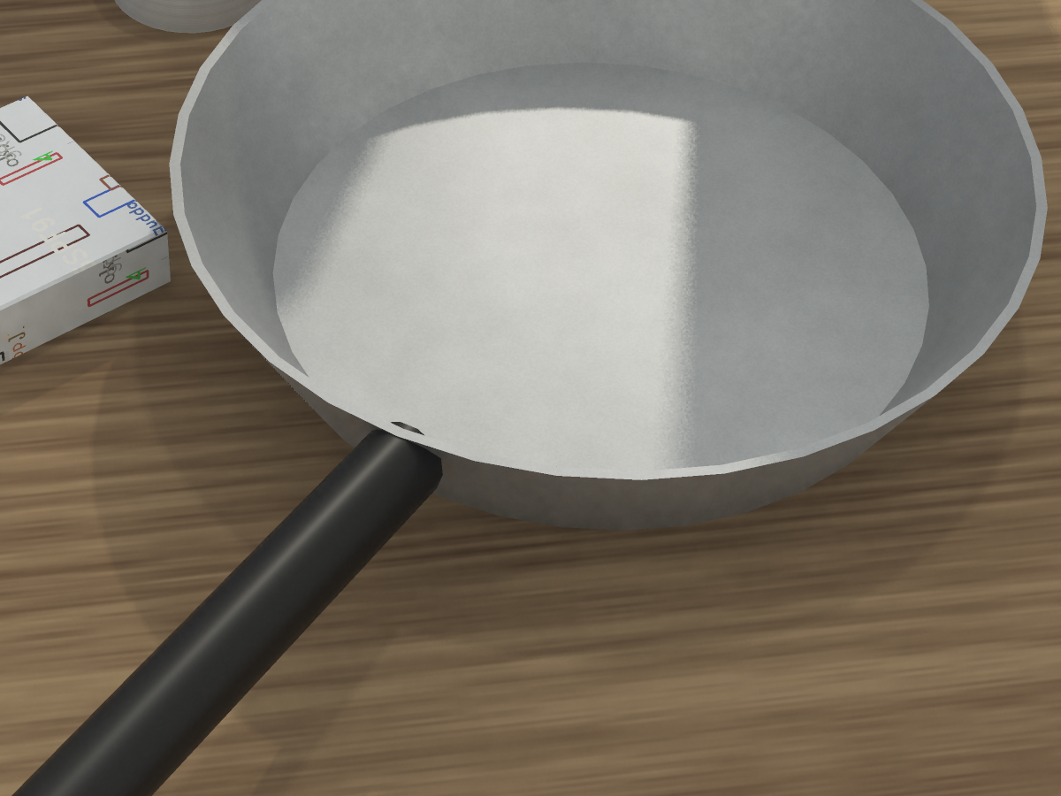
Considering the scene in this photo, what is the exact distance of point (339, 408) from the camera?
0.768 m

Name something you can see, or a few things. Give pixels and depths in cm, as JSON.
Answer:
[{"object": "pan", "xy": [570, 277], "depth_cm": 86.5}]

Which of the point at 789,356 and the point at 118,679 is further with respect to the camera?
the point at 789,356

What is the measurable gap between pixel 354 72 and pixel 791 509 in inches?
7.83

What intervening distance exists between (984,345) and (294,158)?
0.710 feet

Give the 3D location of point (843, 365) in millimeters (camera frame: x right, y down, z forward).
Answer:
(86, -9, 843)

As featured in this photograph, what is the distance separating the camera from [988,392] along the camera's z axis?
2.767 ft

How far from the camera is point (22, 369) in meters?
0.837

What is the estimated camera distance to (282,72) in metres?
0.885

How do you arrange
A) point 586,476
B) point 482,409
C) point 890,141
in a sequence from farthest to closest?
point 890,141
point 482,409
point 586,476

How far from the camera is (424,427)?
821 millimetres

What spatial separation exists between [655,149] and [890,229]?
2.95 inches

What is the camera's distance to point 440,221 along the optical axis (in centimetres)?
87.9

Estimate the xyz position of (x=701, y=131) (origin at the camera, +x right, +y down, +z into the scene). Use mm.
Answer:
(51, -80, 911)

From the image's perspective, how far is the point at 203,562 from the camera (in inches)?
31.10

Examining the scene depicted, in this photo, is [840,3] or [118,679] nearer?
[118,679]

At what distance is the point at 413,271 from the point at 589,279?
50mm

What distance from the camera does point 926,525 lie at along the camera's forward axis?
80.7 centimetres
